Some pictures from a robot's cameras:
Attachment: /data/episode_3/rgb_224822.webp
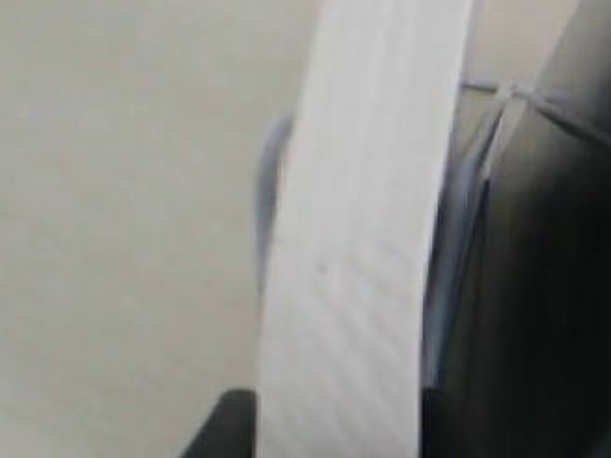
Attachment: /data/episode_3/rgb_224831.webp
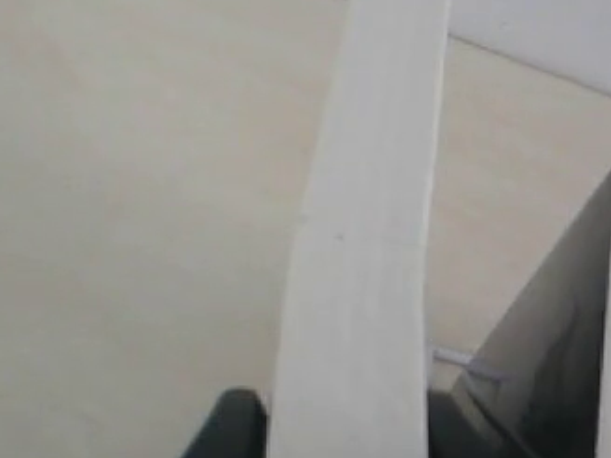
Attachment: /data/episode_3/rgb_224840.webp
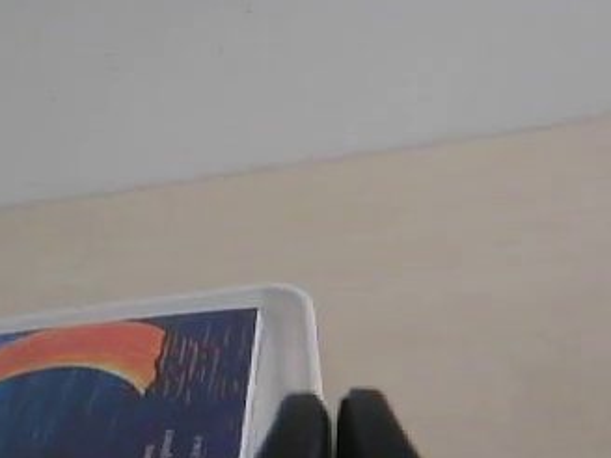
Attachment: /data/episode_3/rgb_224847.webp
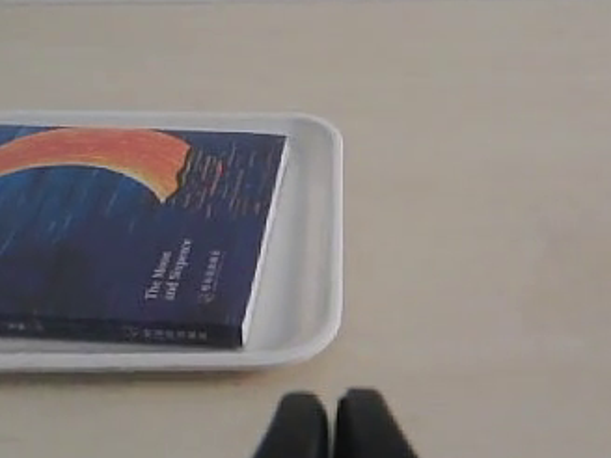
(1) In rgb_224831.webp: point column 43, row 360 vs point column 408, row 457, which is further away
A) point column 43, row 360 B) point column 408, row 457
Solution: A) point column 43, row 360
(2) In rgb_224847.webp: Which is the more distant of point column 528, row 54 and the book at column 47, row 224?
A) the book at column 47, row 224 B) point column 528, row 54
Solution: B) point column 528, row 54
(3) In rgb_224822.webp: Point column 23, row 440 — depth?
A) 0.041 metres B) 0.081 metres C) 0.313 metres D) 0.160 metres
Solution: C) 0.313 metres
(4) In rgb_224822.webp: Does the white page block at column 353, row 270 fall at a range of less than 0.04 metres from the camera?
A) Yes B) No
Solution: B) No
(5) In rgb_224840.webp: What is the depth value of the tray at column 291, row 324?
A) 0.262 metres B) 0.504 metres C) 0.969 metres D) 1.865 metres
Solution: B) 0.504 metres
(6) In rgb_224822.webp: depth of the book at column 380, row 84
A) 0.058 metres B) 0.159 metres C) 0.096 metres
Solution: C) 0.096 metres
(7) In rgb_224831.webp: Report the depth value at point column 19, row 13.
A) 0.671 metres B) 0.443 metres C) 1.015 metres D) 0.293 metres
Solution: B) 0.443 metres
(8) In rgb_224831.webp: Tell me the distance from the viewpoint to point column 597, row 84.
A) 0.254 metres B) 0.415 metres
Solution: B) 0.415 metres
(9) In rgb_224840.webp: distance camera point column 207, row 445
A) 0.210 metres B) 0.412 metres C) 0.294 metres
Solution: B) 0.412 metres
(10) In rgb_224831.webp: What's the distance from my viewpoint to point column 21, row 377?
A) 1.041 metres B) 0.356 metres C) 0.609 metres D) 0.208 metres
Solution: B) 0.356 metres
